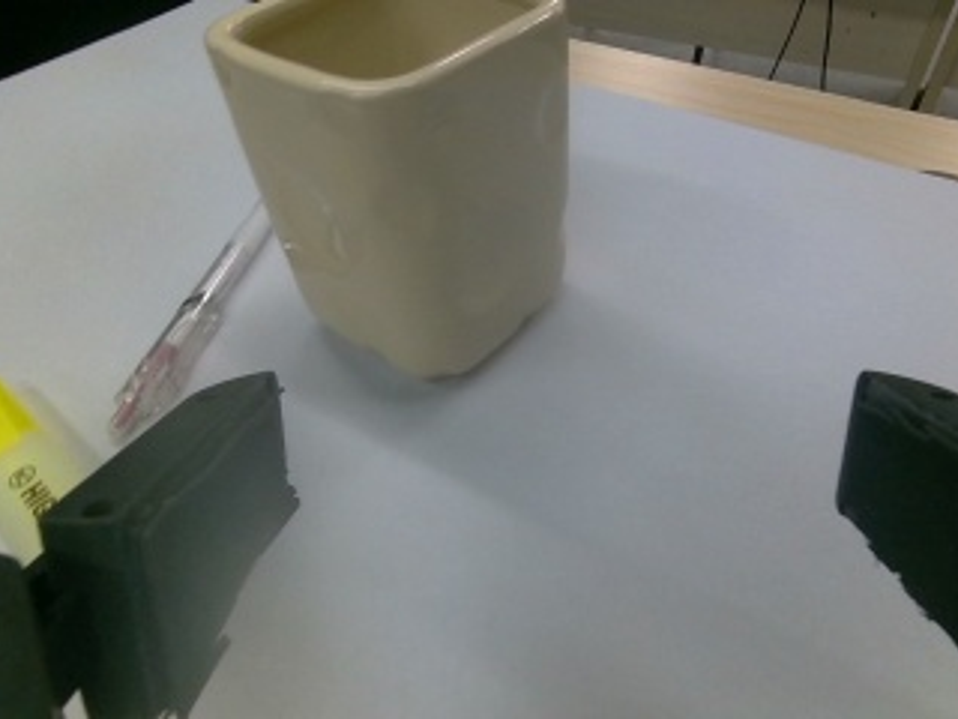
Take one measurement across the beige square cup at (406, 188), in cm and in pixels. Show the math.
Actual size ≈ 9.3 cm
Edge pixels: (258, 188), (564, 188)
Size in the image = 564 - 258 = 306 px
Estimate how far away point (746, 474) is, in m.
0.19
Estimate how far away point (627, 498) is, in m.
0.19
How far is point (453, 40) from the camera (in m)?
0.21
